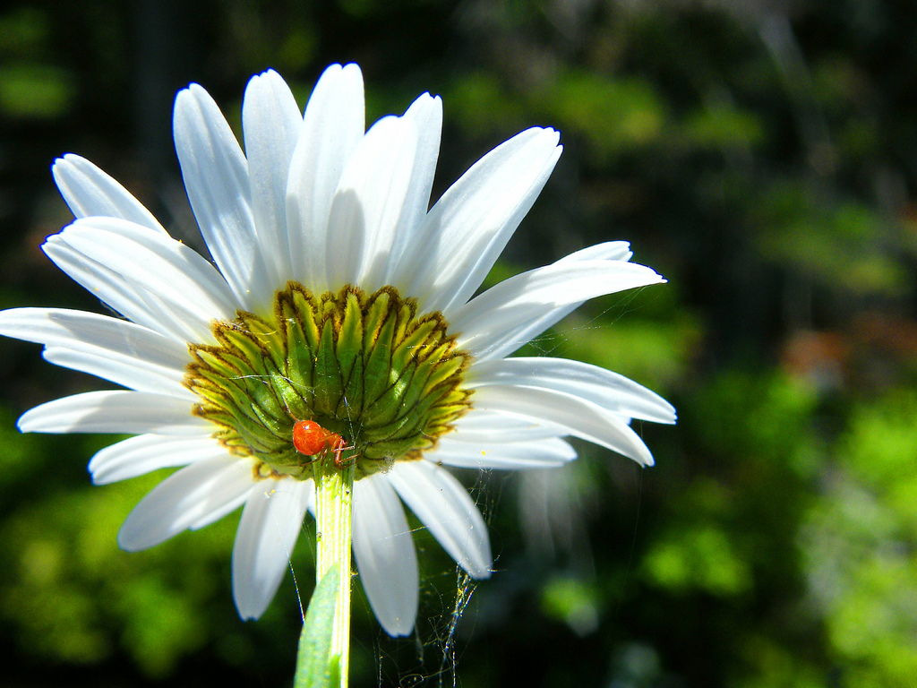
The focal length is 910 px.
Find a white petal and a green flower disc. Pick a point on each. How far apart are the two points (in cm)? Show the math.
White petal: at (219, 193), depth ≈ 6.2 cm
Green flower disc: at (330, 378), depth ≈ 6.4 cm
Difference in the image plane ≈ 1.5 cm
Depth difference = 6.4 - 6.2 = 0.2 cm
Straight-line distance = √(difference in the image plane² + depth difference²) = √(1.5² + 0.2²) = 1.5 cm
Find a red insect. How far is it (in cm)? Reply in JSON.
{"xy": [317, 441], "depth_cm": 5.9}
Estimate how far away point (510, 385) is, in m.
0.065
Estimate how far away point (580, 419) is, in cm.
6.3
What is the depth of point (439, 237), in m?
0.062
